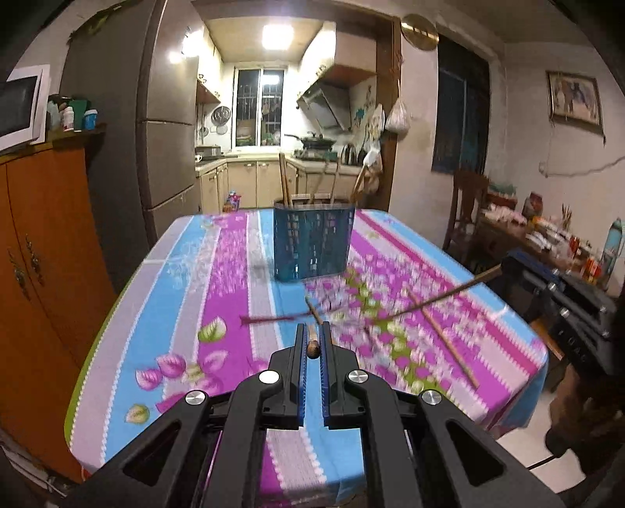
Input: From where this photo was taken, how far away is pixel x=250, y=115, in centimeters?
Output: 308.1 cm
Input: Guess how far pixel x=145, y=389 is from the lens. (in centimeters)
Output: 21.2 cm
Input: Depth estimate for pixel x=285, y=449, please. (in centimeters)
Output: 18.3 cm
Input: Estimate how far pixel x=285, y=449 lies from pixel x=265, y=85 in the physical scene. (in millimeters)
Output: 4035 mm
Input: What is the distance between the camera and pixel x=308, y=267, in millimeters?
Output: 433 mm
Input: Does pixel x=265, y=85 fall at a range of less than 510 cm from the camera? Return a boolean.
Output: true
